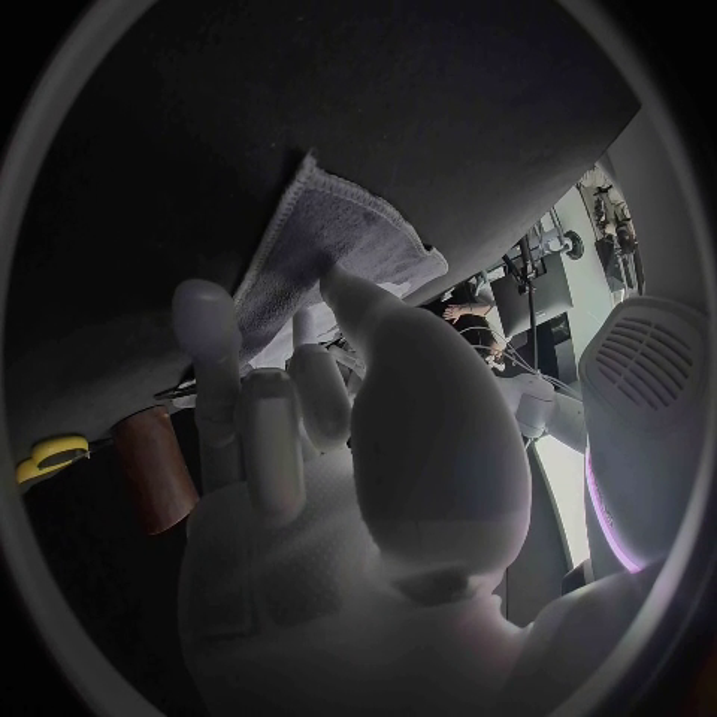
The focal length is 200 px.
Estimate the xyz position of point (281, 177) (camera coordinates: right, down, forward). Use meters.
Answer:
(-0.021, -0.043, 0.049)

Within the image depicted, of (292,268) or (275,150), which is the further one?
(292,268)

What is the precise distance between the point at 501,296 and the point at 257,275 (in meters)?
1.419

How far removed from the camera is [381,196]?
7.8 cm

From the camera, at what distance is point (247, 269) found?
7.9 cm

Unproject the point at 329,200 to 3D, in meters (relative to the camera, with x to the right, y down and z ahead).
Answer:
(-0.009, -0.047, 0.066)

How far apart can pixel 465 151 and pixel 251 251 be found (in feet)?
0.323

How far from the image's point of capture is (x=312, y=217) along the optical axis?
0.071 metres

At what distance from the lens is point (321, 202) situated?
6.6cm

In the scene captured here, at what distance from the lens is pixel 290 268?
0.097 m

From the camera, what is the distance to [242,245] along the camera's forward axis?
6.6cm

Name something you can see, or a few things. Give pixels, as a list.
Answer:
- brown cylinder (156, 466)

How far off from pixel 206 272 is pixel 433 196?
0.113 m

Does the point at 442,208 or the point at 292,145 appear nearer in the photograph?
the point at 292,145

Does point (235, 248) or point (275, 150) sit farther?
point (235, 248)

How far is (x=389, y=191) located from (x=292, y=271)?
57 millimetres

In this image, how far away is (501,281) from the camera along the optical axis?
1037mm

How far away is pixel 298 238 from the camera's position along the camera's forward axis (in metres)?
0.078
